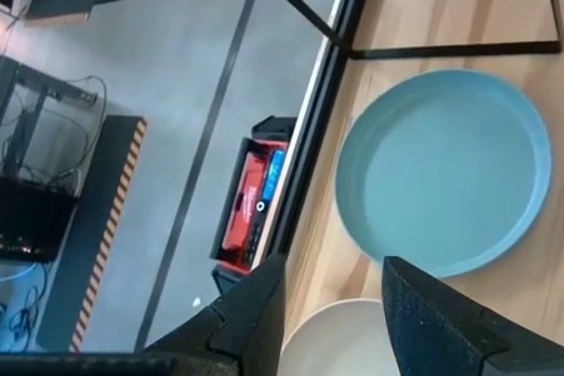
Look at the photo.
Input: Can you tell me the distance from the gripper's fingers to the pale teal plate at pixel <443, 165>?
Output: The gap from the gripper tips to the pale teal plate at pixel <443, 165> is around 28.2 centimeters.
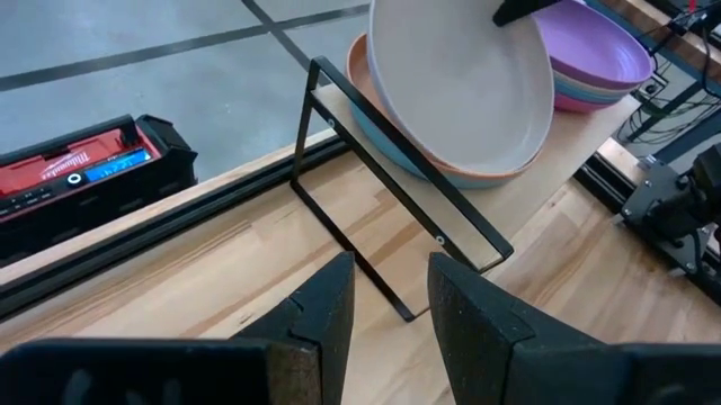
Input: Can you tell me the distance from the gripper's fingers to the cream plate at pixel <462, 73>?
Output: The gap from the gripper tips to the cream plate at pixel <462, 73> is around 25.7 centimeters.
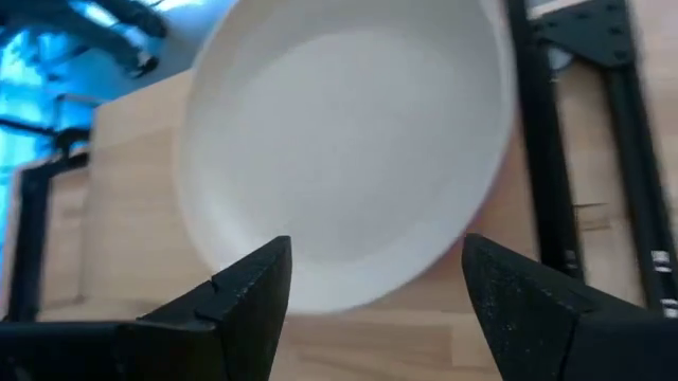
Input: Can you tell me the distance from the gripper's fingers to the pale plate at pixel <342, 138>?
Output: The gap from the gripper tips to the pale plate at pixel <342, 138> is around 12.1 centimeters.
